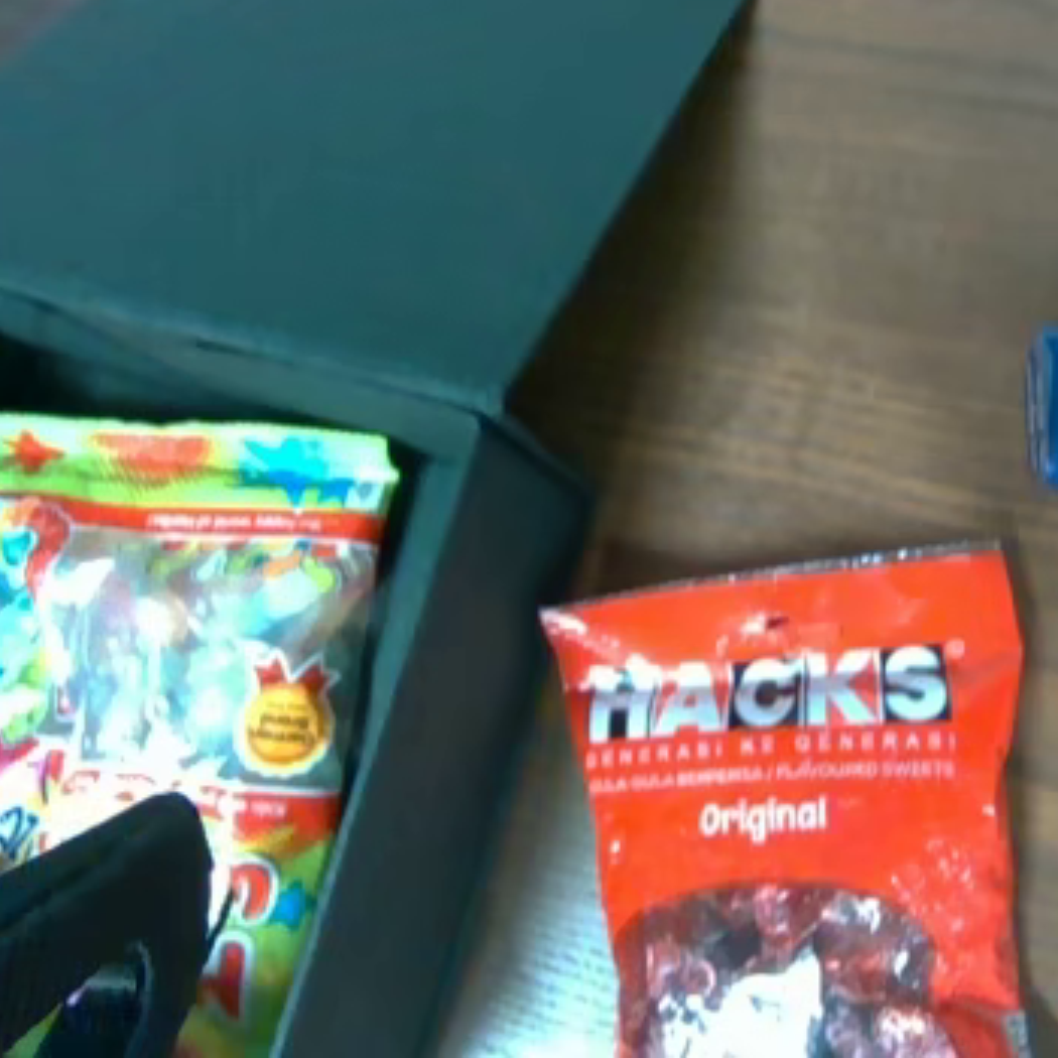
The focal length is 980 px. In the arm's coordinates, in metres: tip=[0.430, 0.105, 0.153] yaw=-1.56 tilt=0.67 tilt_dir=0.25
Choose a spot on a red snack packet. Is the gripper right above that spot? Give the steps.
Red snack packet: pixel (790, 696)
Where the gripper would land: (782, 790)
Error right in the image ≈ 0.001 m
Error up in the image ≈ 0.021 m
Image right, in the arm's axes = (cos(yaw), sin(yaw)) = (cos(-1.56), sin(-1.56)) = (0.011, -1.000)
Image up, in the arm's axes = (-sin(yaw), cos(yaw)) = (1.000, 0.011)
Move = error right * image right + error up * image up = 0.001 * (0.011, -1.000) + 0.021 * (1.000, 0.011) = (0.021, -0.001) m
Goal = tip + move = (0.430, 0.105) + (0.021, -0.001) = (0.451, 0.104) m
Distance to move = sqrt(0.021^2 + (-0.001)^2) = 0.021 m
Lined up (within 0.02 m)? 0.021 >= 0.02, so no
